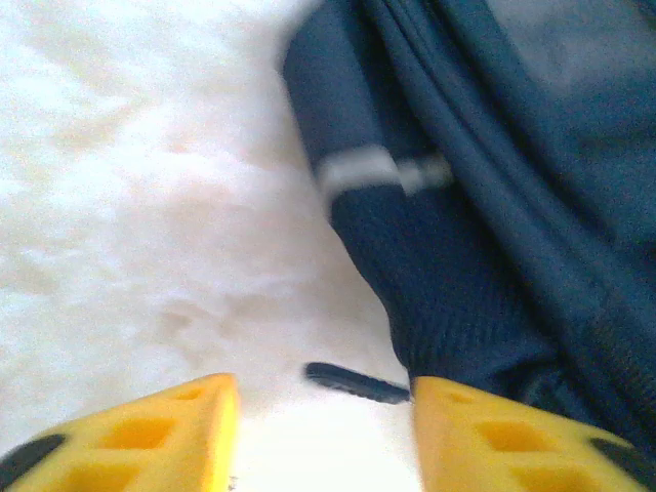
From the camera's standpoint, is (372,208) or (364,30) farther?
(364,30)

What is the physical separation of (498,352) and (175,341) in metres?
0.123

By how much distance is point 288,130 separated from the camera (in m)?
0.199

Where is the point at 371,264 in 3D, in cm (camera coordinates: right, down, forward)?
(1.7, 0.5, 13.6)

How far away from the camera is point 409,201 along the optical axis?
0.144 metres

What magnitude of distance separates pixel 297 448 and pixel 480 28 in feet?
0.607

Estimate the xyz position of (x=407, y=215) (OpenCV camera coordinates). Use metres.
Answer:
(0.030, -0.012, 0.141)

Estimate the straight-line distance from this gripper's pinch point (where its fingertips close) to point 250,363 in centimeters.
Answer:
8.2

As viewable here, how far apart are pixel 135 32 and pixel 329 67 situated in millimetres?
113

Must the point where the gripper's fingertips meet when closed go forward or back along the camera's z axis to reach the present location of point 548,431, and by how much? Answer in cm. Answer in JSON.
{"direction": "back", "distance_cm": 2.7}

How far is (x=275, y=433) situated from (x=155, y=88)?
0.167 metres

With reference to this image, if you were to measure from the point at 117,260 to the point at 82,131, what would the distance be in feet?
0.210

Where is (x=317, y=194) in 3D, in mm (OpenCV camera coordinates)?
(-2, -26, 193)

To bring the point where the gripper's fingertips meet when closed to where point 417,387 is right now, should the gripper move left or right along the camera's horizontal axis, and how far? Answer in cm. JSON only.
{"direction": "right", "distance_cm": 2.1}

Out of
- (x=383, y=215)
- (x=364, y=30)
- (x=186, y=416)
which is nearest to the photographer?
(x=186, y=416)

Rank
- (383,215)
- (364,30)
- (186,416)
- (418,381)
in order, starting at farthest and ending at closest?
(364,30) > (383,215) > (418,381) > (186,416)

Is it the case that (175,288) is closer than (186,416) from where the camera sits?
No

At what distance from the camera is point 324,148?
0.149 metres

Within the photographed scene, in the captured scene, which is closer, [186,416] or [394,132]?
[186,416]

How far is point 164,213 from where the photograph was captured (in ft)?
0.587

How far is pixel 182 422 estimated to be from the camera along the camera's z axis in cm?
6.9

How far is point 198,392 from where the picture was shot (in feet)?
0.267

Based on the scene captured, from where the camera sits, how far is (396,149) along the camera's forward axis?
0.151 metres

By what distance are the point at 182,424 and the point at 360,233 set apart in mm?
87

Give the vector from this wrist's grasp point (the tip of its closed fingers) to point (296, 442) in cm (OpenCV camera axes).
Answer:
(-1.1, 4.4, 6.9)

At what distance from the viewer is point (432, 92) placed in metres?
0.154

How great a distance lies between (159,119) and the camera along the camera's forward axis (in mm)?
190
